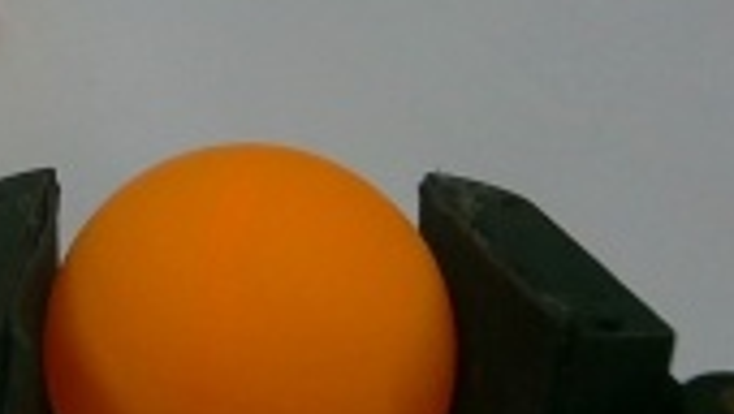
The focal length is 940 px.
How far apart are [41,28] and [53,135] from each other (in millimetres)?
39

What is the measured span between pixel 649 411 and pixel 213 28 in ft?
0.70

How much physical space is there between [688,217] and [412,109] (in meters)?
0.08

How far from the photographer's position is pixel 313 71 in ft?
0.88

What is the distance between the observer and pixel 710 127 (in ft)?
0.96

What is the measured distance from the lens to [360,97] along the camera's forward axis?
269 mm

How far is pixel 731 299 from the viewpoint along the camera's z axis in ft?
0.85

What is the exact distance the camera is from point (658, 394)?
0.08m

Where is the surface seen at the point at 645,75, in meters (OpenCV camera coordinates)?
(0.079, -0.039, 0.299)

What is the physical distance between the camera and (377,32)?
28.4cm

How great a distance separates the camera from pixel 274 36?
0.27 metres

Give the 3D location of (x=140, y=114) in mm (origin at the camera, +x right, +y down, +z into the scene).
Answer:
(-61, -25, 246)

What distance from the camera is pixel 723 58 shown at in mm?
311
